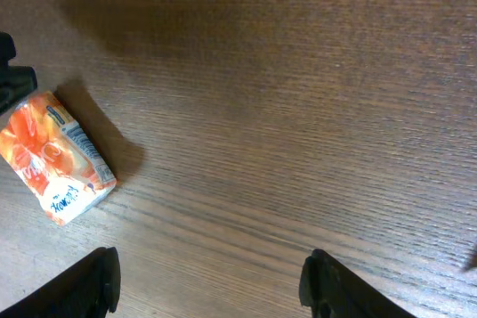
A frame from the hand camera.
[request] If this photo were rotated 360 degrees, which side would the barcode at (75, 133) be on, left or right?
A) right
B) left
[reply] B
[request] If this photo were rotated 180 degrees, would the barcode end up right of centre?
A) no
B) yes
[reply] B
